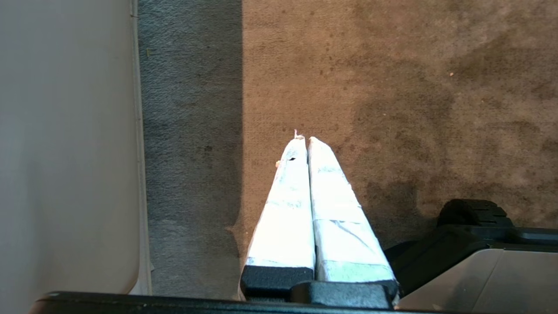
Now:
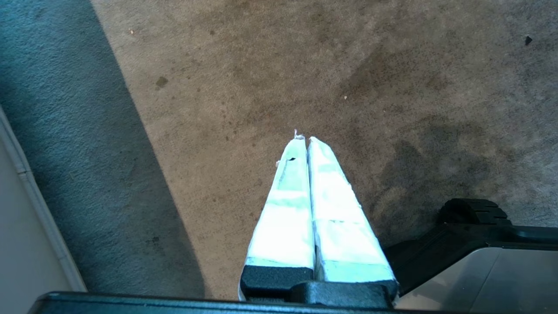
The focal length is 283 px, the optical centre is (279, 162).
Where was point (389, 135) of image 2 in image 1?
[477, 127]
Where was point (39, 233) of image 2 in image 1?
[130, 80]
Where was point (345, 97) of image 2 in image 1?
[451, 73]
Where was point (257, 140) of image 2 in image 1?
[350, 85]
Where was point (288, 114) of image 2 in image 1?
[390, 71]
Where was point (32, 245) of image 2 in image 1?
[125, 87]
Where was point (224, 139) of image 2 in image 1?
[318, 72]
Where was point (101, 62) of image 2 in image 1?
out of view
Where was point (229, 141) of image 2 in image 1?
[322, 76]
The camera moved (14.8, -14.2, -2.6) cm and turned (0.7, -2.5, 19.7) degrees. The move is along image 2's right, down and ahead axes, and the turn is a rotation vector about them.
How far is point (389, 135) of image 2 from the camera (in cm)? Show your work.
Match in image 1: (477, 127)
Lens distortion: small
Without the rotation = (477, 127) rotated by (-0.7, 2.5, -19.7) degrees = (471, 61)
Shift in x = 471 − 389 = 82 px
Pixels from centre = 471 − 279 = 192 px
Depth = (focal length × move right − pixels from centre × move ahead) / shift = (283 × 14.8 − 192 × (-2.6)) / 82 = (4188.4 − (-499.2)) / 82 = 4687.6 / 82 = 57.2 cm
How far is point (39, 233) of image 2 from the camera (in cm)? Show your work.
Match in image 1: (130, 80)
Lens distortion: small
Without the rotation = (130, 80) rotated by (-0.7, 2.5, -19.7) degrees = (128, 137)
Shift in y = 137 − 233 = -96 px
Pixels from centre = 137 − 162 = -25 px
Depth = (focal length × move down − pixels from centre × move ahead) / shift = (283 × (-14.2) − (-25) × (-2.6)) / (-96) = (-4018.6 − 65) / (-96) = -4083.6 / (-96) = 42.5 cm
